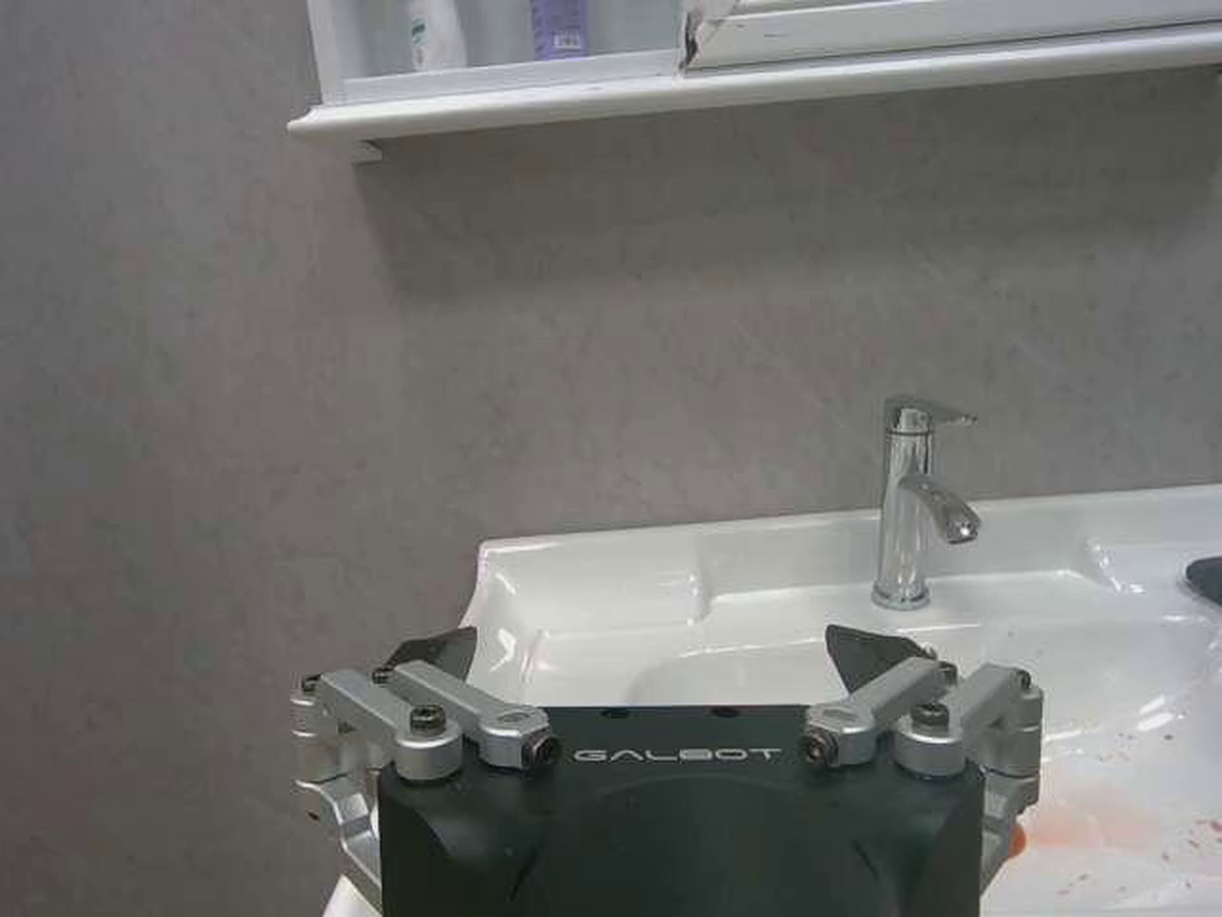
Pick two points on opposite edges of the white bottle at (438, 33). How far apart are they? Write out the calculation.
True size ≈ 3.8 cm
Edges: (412, 36), (461, 31)
Size in pixels = √((461 - 412)² + (36 - 31)²) = 49 px
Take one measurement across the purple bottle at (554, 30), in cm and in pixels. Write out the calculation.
True size ≈ 4.1 cm
Edges: (533, 30), (587, 30)
Size in pixels = 587 - 533 = 54 px
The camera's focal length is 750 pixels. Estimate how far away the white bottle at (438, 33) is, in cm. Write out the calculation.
Distance = focal length · true size / size in pixels = 750 · 3.8 / 49 = 58.2 cm
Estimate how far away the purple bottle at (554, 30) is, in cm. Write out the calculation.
Distance = focal length · true size / size in pixels = 750 · 4.1 / 54 = 56.9 cm
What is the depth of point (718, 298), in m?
0.691
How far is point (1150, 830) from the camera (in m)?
0.547
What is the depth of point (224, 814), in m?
0.840
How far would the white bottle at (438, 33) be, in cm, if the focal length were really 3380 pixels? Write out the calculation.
Distance = focal length · true size / size in pixels = 3380 · 3.8 / 49 = 262.1 cm
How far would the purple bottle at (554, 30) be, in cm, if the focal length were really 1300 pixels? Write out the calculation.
Distance = focal length · true size / size in pixels = 1300 · 4.1 / 54 = 98.7 cm
